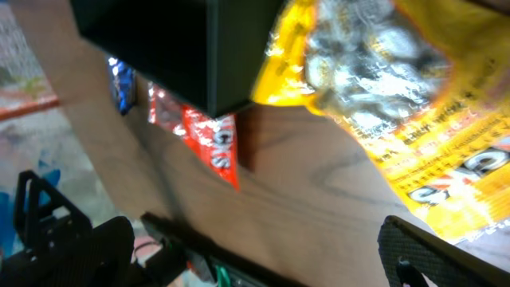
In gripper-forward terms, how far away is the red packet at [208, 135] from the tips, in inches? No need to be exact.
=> roughly 6 in
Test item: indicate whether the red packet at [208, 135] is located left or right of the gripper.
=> left
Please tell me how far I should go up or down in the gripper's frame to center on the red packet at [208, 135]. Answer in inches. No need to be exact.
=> down 1 in
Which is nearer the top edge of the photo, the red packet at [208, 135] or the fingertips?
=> the red packet at [208, 135]
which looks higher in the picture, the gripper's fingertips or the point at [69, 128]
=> the point at [69, 128]
